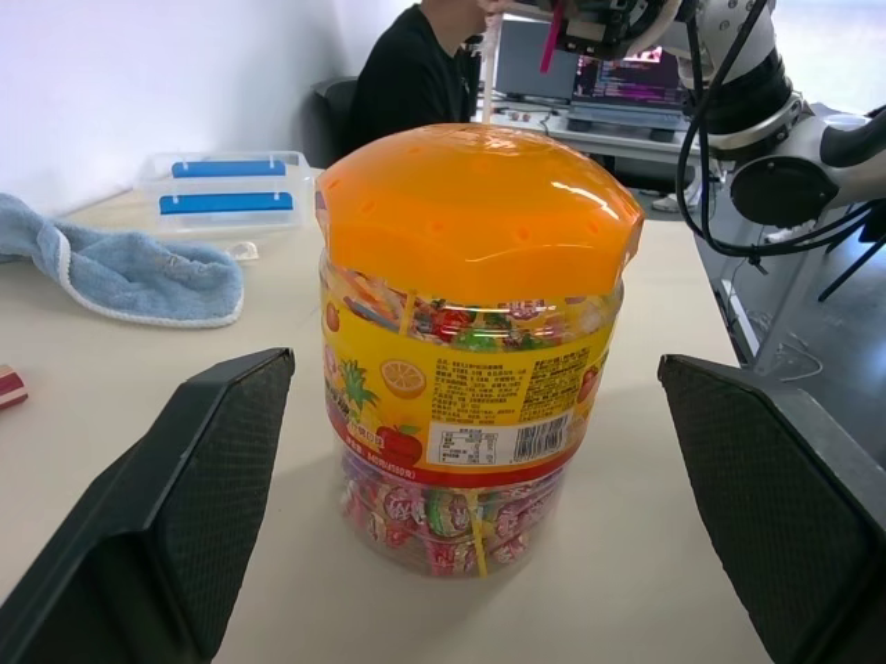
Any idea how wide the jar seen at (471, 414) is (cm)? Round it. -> about 11cm
